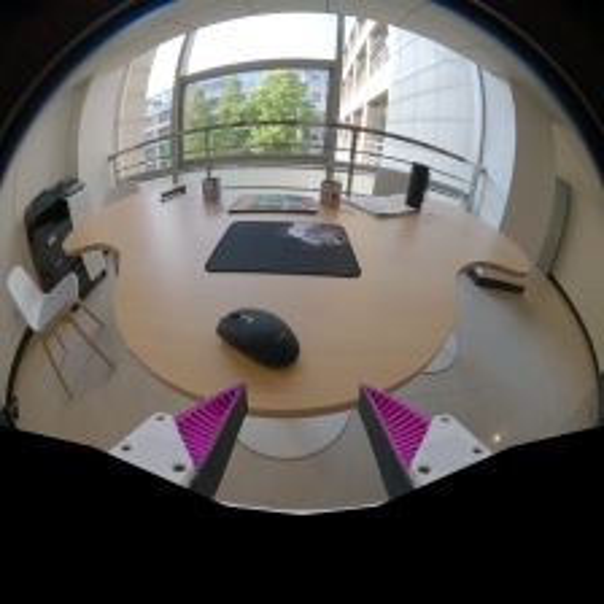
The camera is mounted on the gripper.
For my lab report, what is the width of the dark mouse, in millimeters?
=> 54mm
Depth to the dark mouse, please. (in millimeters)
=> 261mm
